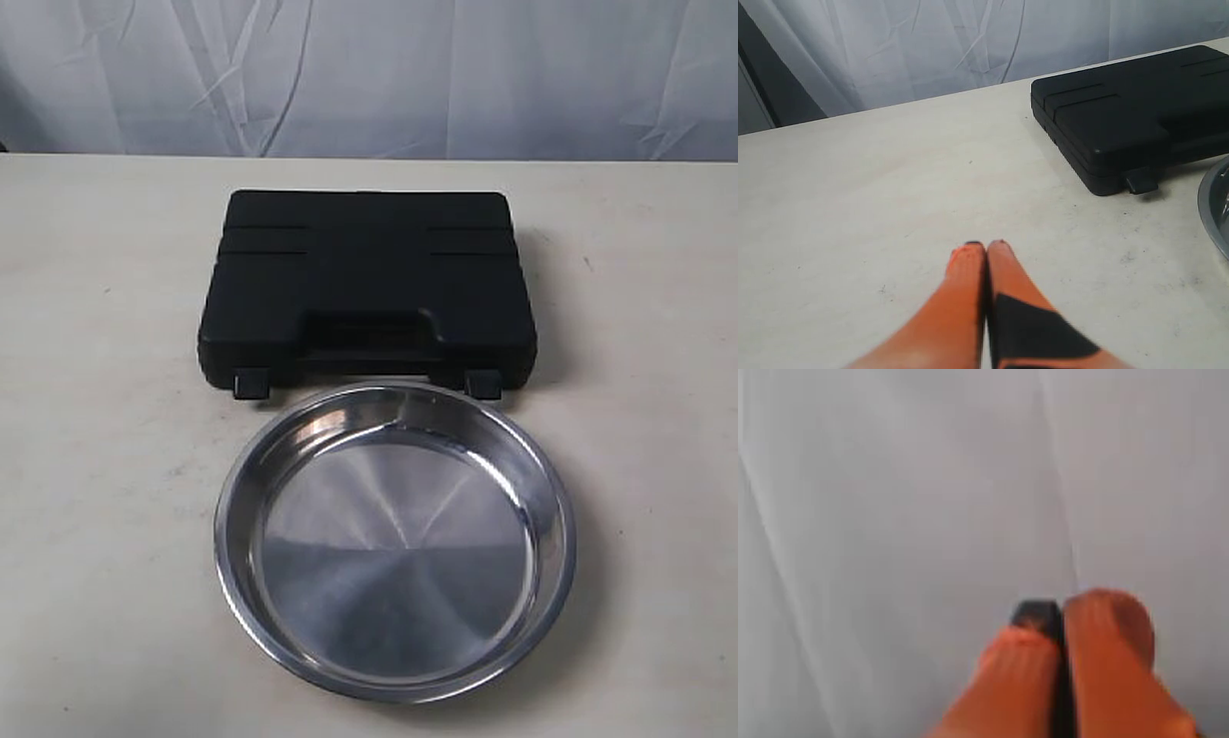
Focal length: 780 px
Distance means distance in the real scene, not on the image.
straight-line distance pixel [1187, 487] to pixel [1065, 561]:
12.0 centimetres
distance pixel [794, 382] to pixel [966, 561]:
19.8 centimetres
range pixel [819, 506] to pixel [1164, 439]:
28.1 centimetres
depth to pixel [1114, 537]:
64.9 centimetres
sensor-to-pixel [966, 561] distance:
66.2 centimetres
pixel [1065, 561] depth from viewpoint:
66.1 centimetres
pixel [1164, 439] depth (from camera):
60.9 centimetres
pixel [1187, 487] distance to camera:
62.7 centimetres
